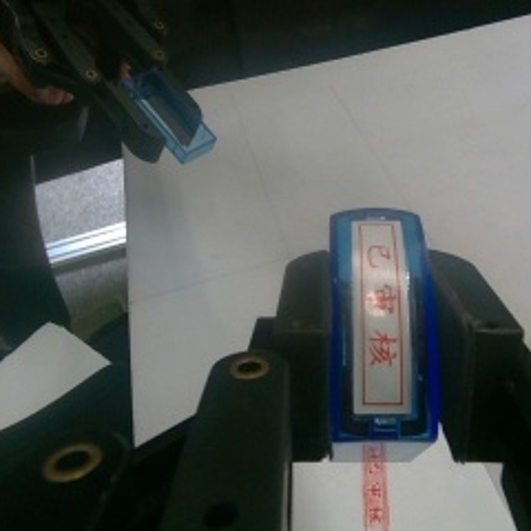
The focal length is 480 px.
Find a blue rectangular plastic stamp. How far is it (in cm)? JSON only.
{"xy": [383, 357], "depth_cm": 8.8}
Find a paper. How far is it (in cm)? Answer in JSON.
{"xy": [51, 361], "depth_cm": 30.4}
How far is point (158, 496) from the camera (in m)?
0.063
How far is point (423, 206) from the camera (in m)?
0.343
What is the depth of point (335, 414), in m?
0.086
